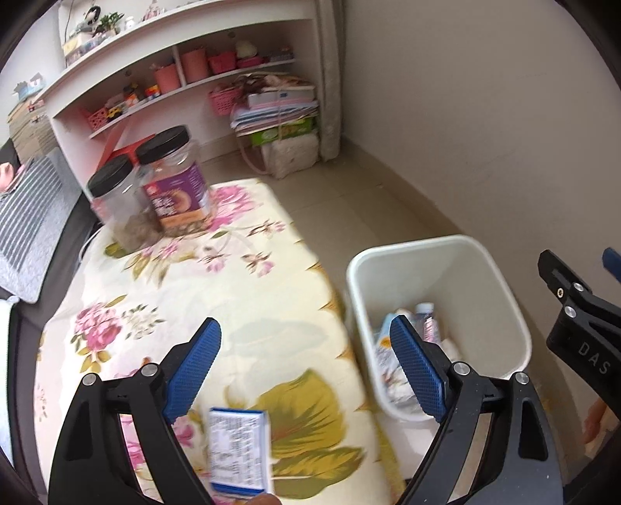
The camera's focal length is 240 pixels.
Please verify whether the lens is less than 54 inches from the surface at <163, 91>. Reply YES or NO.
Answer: YES.
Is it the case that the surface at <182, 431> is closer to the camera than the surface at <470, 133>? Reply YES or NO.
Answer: YES.
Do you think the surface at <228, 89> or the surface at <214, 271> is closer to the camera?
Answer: The surface at <214, 271>.
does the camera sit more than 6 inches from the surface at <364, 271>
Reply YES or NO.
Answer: YES.
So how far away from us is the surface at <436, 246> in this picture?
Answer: 12.7 inches.
